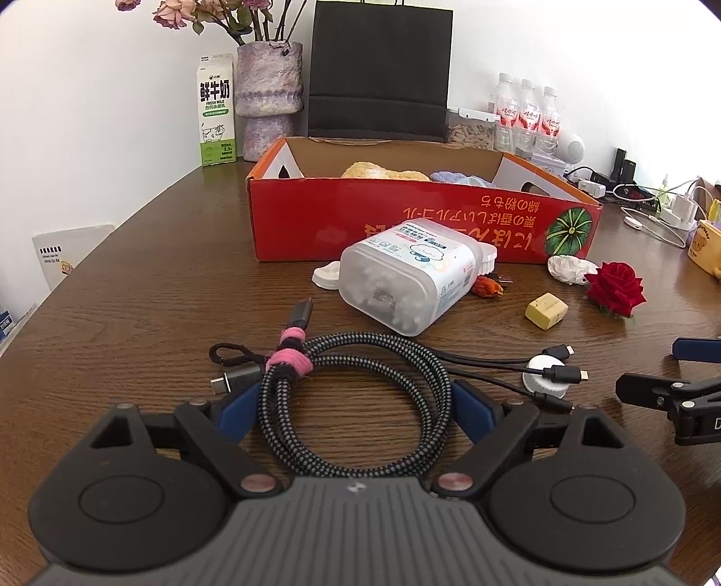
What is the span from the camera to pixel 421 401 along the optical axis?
15.3 cm

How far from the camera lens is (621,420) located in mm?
146

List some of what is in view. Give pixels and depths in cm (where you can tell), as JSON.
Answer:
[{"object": "red cardboard box", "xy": [315, 218], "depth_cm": 24.7}, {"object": "brown wooden table", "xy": [158, 289], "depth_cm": 23.6}, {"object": "pink tie", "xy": [290, 362]}]

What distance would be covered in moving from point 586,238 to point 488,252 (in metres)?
0.141

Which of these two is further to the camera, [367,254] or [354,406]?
[367,254]

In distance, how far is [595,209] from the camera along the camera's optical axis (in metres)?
0.257

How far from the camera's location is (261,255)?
0.263 m

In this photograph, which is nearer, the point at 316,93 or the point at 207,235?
the point at 207,235

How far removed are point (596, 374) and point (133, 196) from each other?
954 mm

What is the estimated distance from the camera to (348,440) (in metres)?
0.144

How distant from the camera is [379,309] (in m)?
0.197

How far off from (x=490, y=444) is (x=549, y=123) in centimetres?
79.1

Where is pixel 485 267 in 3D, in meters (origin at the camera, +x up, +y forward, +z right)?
(0.026, 0.237, 0.095)

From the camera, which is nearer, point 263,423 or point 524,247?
point 263,423

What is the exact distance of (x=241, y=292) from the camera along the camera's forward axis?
9.25 inches

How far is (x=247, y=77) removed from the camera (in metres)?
0.482

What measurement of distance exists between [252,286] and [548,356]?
8.21 inches

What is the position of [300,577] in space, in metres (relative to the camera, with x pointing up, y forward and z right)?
(-0.039, 0.036, -0.008)
